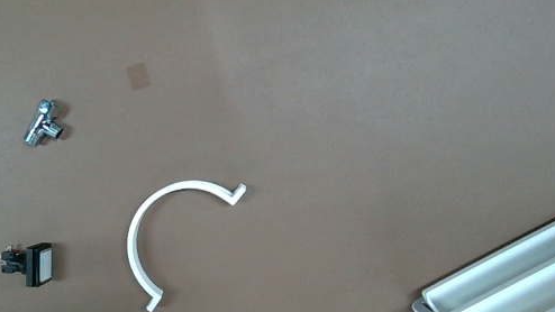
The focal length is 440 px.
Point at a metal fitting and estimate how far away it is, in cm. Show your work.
Position in the image: (44, 126)
Edges: (38, 144), (56, 105)
Apparent size = √((56 − 38)² + (144 − 105)²) = 43 px
Real size ≈ 5.4 cm
Distance from the camera = focal length × real size ÷ apparent size = 440 × 5.4 ÷ 43 = 55.3 cm
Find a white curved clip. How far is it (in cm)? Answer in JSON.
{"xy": [228, 196], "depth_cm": 53.4}
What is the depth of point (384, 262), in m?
0.558
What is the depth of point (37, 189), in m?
0.555
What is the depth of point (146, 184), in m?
0.553
